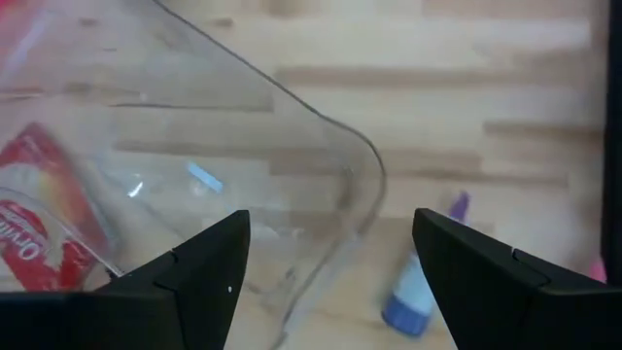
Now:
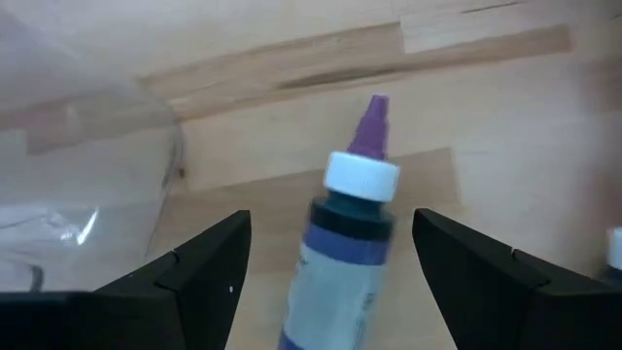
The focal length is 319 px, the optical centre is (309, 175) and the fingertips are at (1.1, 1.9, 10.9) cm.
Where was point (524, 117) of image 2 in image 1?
[536, 217]
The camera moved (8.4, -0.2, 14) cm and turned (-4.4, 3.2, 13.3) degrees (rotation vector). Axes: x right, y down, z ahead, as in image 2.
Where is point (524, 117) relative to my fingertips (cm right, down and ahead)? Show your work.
In image 1: (536, 217)
Lens distortion: small
Corrected for the turn = (536, 217) rotated by (4.4, -3.2, -13.3) degrees = (511, 142)
Disparity in y = 142 - 117 = 25 px
Pixels from centre = 142 - 175 = -33 px
Depth = (focal length × move down - pixels from centre × move ahead) / disparity = (319 × (-0.2) - (-33) × 14) / 25 = (-63.8 - (-462)) / 25 = 398.2 / 25 = 15.9 cm
Right of the camera ≈ 10.9 cm
Down from the camera ≈ -2.9 cm
Offset = (right, down, depth) - fingertips = (10.9, -2.9, 15.9) - (1.1, 1.9, 10.9) = (9.8, -4.8, 5.0) cm
Would the fingertips close on that exact spot? no
